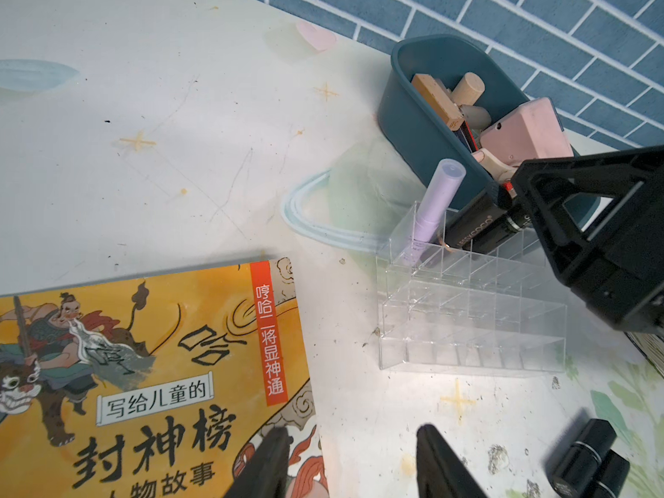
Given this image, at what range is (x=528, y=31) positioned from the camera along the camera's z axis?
0.40m

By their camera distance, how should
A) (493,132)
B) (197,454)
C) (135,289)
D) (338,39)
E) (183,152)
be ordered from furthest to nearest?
(338,39) > (493,132) > (183,152) > (135,289) > (197,454)

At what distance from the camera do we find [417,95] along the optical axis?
0.27 m

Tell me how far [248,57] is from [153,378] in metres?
0.30

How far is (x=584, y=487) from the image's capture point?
20.2 cm

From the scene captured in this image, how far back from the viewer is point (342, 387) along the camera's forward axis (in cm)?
20.1

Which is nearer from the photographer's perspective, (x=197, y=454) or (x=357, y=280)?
(x=197, y=454)

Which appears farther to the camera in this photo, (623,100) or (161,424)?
(623,100)

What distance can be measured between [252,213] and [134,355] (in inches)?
4.73

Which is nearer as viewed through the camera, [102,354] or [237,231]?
[102,354]

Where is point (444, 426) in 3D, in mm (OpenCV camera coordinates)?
(86, 127, 207)

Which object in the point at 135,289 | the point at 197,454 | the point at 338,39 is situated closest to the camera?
the point at 197,454

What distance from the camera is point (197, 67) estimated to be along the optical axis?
0.29 metres

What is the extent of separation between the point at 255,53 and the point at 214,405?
32.6 cm

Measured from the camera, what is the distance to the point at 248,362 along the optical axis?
177mm

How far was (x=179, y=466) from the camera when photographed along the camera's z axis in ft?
0.48

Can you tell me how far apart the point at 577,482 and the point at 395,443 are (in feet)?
0.49

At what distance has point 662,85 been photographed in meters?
0.45

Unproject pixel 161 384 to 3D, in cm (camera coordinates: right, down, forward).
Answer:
(-9.4, 7.1, 16.3)

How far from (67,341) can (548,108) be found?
41.8 centimetres

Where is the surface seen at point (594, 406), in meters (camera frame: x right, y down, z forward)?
(0.255, 0.143, 0.253)

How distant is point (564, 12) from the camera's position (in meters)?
0.38

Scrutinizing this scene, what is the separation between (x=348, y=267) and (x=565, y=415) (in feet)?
0.78
